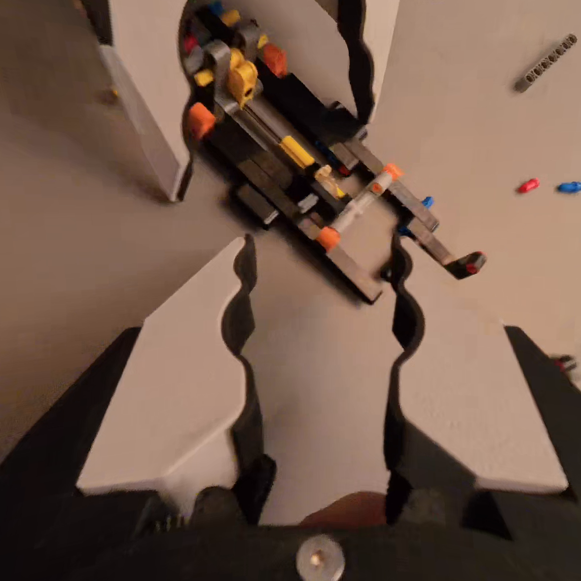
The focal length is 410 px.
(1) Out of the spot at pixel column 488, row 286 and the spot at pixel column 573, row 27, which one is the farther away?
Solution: I'd go with the spot at pixel column 573, row 27.
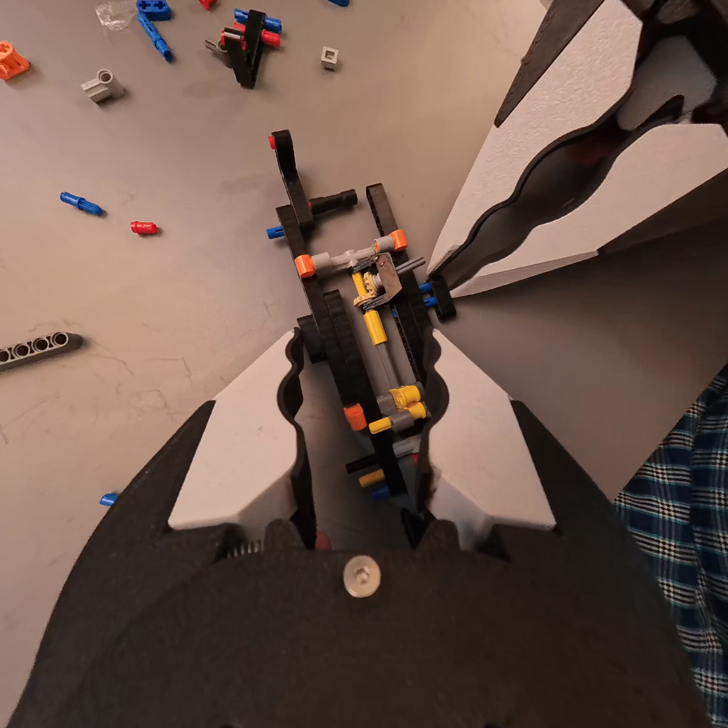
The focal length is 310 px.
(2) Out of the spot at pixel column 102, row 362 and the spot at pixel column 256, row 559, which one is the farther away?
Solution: I'd go with the spot at pixel column 102, row 362.
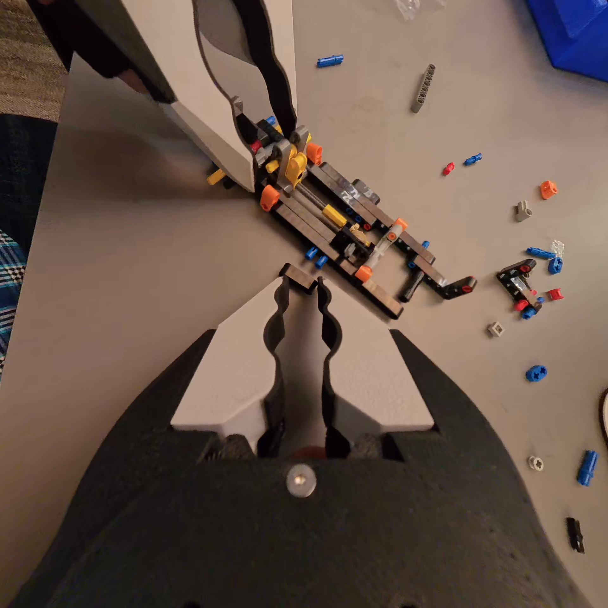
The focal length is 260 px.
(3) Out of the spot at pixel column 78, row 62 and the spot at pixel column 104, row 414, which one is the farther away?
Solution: I'd go with the spot at pixel column 78, row 62.
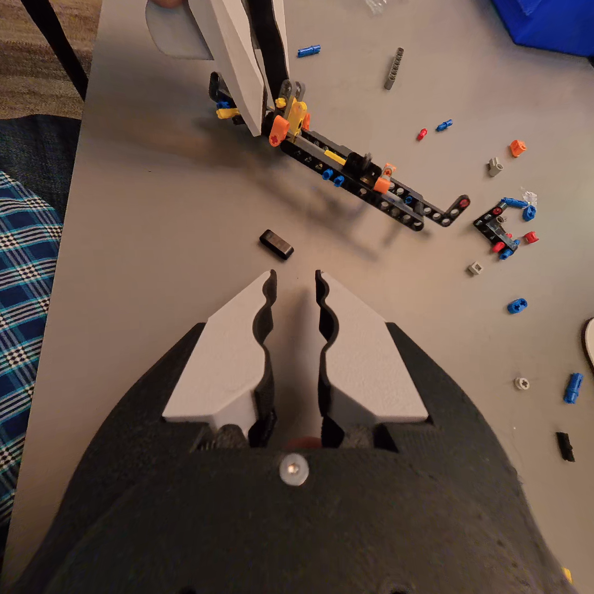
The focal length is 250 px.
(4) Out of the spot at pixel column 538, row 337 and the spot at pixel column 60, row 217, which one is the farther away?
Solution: I'd go with the spot at pixel column 538, row 337.
